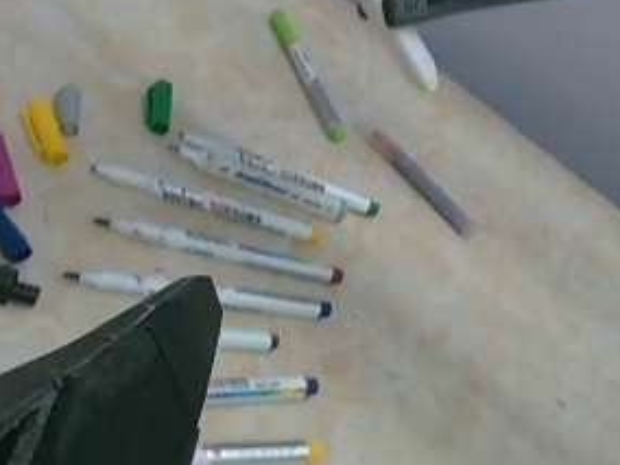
- Depth to pixel (376, 258), please. Tell me briefly.
- Approximately 52.8 cm.
- Say the depth of pixel (346, 99). Answer in a sentence.
- I'd estimate 64.5 cm.
- which of pixel (191, 118) and pixel (84, 420) does the camera see from farther away
Answer in a sentence.
- It would be pixel (191, 118).
- Pick the farther one: pixel (573, 136) or pixel (269, 287). Answer in a sentence.
- The farther one is pixel (573, 136).
- Judging from the image, how far is pixel (269, 287) from pixel (376, 258)? Tell me briefly.
- Straight line: 8.5 cm.
